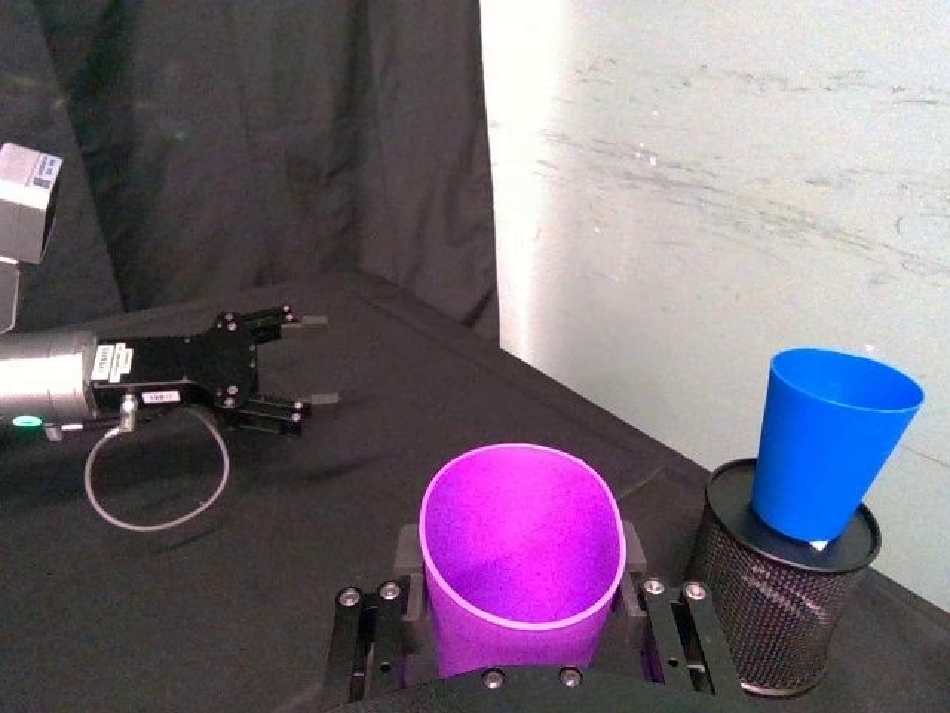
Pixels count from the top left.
wondering how long the blue cup at (839, 409) is
[cm] Digits only.
9.3
What is the distance between the purple cup at (523, 542) and the blue cup at (839, 409), measured point to point? [cm] Digits only.
16.0
For the purple cup at (523, 542) and the blue cup at (839, 409), whose distance to the camera is larger?
blue cup
